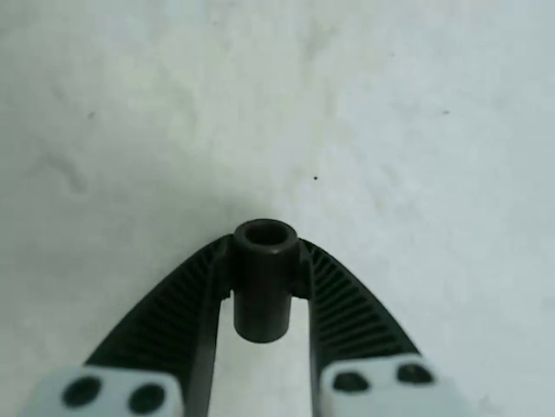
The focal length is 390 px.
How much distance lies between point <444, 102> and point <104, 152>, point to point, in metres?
0.114 m
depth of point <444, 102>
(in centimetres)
13.5 cm, roughly.
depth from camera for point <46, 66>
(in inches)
Point <46, 66> sits about 4.7 in away.
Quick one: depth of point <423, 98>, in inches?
Roughly 5.3 in.
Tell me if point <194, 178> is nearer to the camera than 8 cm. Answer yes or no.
no
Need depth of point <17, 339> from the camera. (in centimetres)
Estimated at 13.1 cm.
